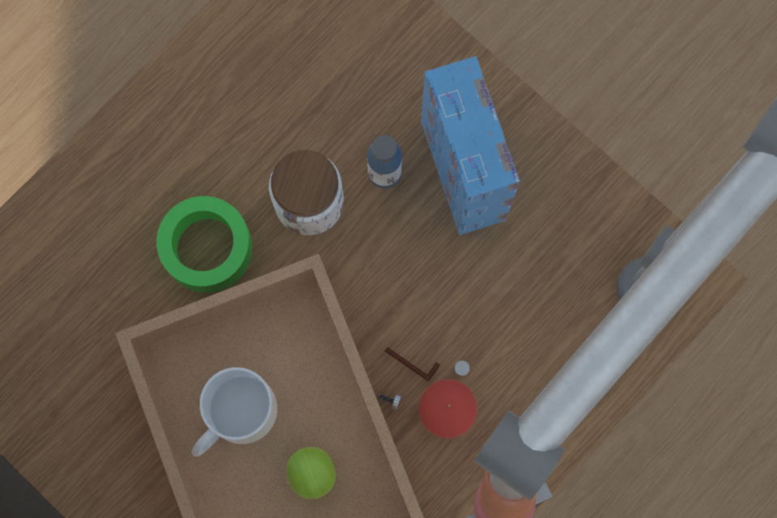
How far from the camera would you say the mug at 235,408 is?
1.75 m
Report the point-to-point distance between the box at 468,145 and the spot at pixel 280,209.
0.25 m
The box at 468,145 — depth?
1.61 m
What's the 3D distance the jar at 307,192 to the hex key at 413,367?
0.26 m
